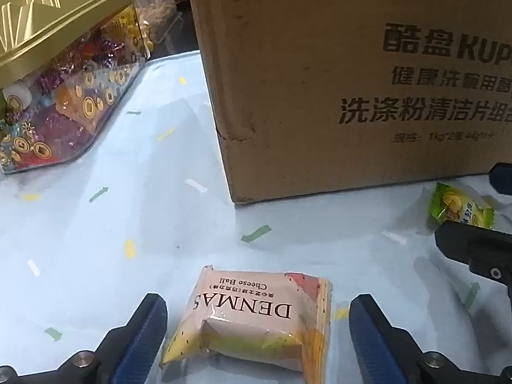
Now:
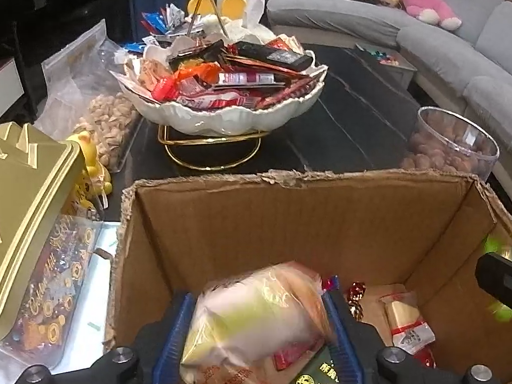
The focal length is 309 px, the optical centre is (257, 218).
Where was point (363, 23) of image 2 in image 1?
out of view
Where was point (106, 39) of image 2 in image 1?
out of view
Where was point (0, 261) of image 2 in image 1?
[54, 17]
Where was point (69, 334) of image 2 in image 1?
[105, 126]
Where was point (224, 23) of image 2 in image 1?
out of view
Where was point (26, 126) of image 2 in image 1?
out of view
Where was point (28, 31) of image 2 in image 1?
hidden
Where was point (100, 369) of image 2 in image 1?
on the gripper
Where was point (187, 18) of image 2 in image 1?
out of view
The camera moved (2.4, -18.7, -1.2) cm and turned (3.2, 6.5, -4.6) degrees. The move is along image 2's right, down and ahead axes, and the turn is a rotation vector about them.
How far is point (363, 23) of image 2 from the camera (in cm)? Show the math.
Same point in image 1: out of view, so can't triangulate
Depth ≈ 140.0 cm
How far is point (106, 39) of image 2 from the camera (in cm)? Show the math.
Same point in image 1: out of view, so can't triangulate
Depth ≈ 40.8 cm
